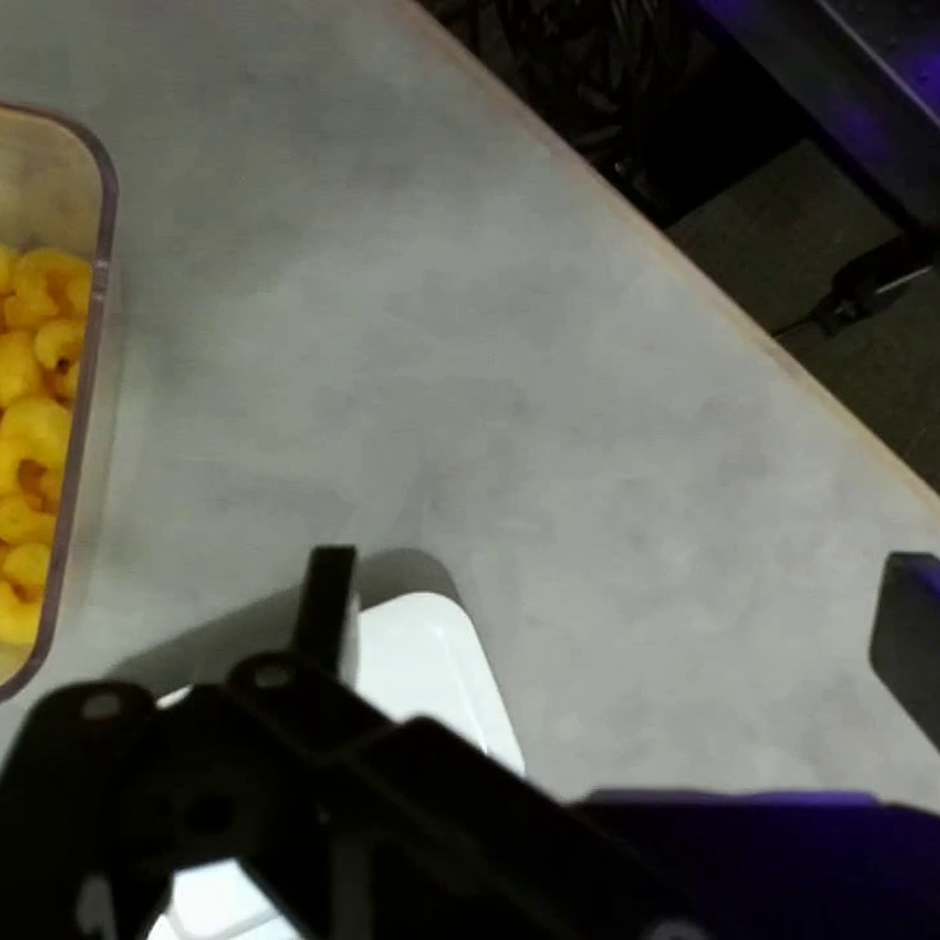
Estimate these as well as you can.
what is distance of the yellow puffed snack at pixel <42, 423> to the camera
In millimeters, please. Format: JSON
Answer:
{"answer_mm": 355}
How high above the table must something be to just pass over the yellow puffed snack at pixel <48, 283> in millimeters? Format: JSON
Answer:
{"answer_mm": 19}
